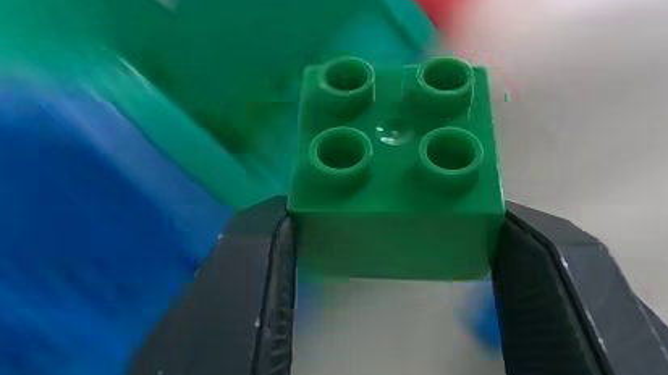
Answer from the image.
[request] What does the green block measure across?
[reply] around 1.2 in
